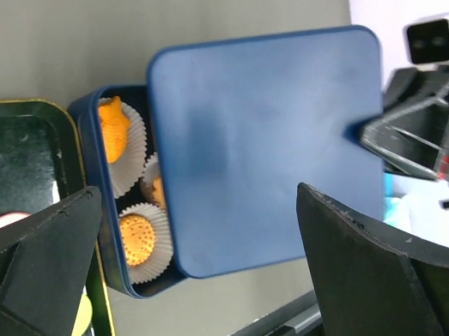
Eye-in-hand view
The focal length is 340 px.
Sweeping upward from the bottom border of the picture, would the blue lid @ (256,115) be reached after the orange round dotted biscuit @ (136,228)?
Yes.
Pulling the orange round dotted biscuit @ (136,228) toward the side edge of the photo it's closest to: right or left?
Left.
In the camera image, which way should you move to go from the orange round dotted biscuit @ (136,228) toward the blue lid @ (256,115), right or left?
Right.
